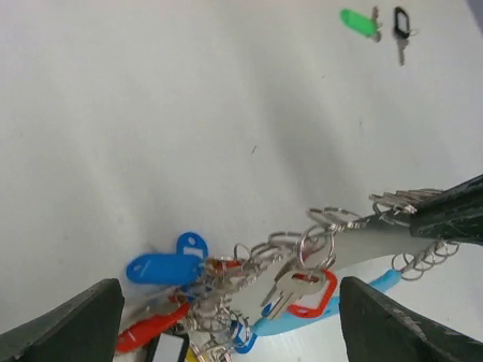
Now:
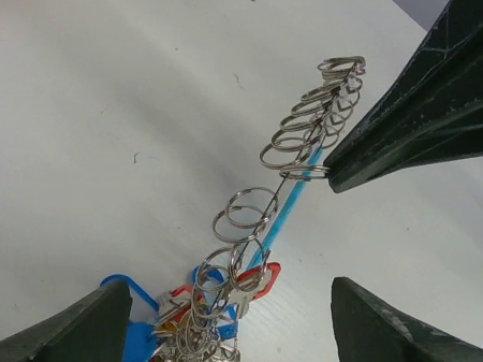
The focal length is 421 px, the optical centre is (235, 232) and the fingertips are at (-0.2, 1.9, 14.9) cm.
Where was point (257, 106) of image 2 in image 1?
[368, 154]
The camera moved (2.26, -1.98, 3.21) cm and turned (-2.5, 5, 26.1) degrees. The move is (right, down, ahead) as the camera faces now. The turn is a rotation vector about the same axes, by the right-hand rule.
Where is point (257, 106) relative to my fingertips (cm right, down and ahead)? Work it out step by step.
Match in image 1: (368, 154)
Lens distortion: small
With the camera's turn undone = (368, 154) rotated by (2.5, -5, -26.1) degrees = (280, 95)
Parallax in x = 280 - 257 = 23 px
Pixels from centre = 280 - 235 = 45 px
Depth = (focal length * move right - pixels from centre * move ahead) / parallax = (421 * 2.26 - 45 * 3.21) / 23 = (951.46 - 144.45) / 23 = 807.01 / 23 = 35.1 cm
Right of the camera = (x - centre x) * depth / focal length = (257 - 235) * 35.1 / 421 = 1.8 cm
Down from the camera = (y - centre y) * depth / focal length = (106 - 232) * 35.1 / 421 = -10.5 cm
Offset = (right, down, depth) - fingertips = (1.8, -10.5, 35.1) - (-0.2, 1.9, 14.9) = (2.0, -12.4, 20.2) cm
Between the fingers? no
